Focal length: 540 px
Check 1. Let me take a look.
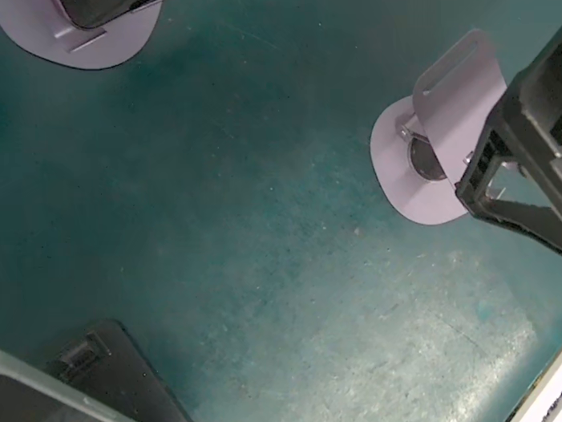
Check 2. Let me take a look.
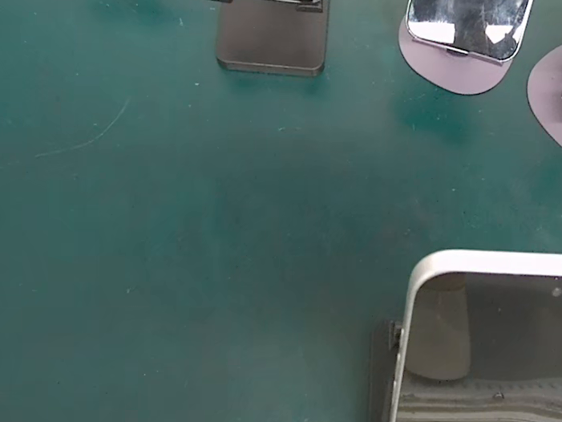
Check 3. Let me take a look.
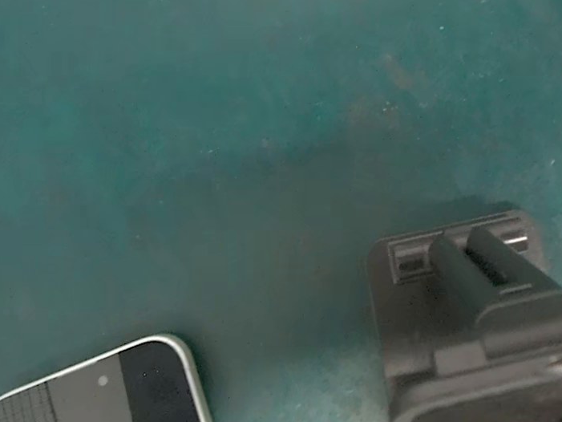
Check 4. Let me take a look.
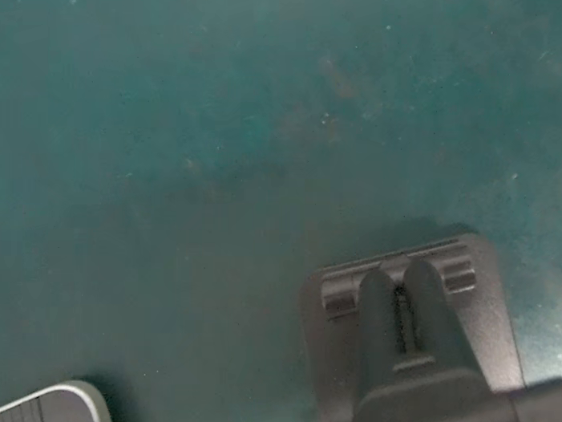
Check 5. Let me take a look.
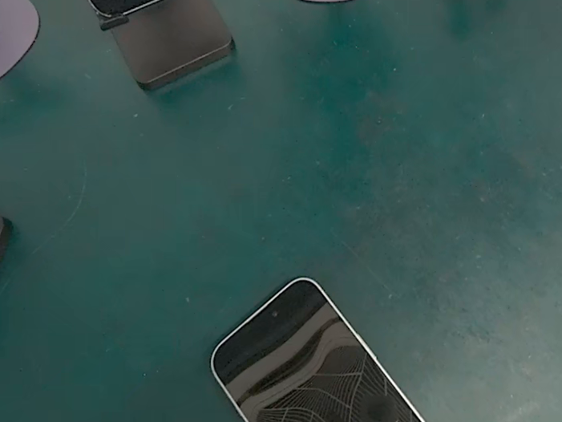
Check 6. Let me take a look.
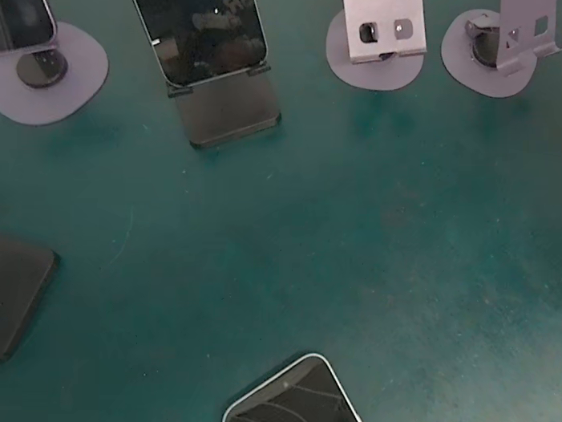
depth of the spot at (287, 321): 37.9 centimetres
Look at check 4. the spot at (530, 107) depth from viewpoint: 18.5 centimetres
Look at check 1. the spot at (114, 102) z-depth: 34.4 centimetres
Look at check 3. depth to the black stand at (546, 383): 8.6 centimetres
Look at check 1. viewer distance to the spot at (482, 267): 33.8 centimetres
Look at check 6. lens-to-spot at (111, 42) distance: 47.4 centimetres
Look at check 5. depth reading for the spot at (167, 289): 35.2 centimetres
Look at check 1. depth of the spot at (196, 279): 33.2 centimetres
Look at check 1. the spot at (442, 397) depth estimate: 32.5 centimetres
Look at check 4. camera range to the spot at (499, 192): 18.5 centimetres
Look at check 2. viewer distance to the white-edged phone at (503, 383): 17.3 centimetres
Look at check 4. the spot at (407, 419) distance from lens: 8.6 centimetres
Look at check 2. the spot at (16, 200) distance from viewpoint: 35.8 centimetres
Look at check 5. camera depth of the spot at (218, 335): 33.7 centimetres
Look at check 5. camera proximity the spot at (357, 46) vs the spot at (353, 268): the spot at (353, 268)
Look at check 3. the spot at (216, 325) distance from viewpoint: 22.1 centimetres
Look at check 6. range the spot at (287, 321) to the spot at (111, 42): 25.5 centimetres
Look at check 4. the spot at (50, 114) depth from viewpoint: 22.2 centimetres
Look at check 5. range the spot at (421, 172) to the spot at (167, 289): 16.9 centimetres
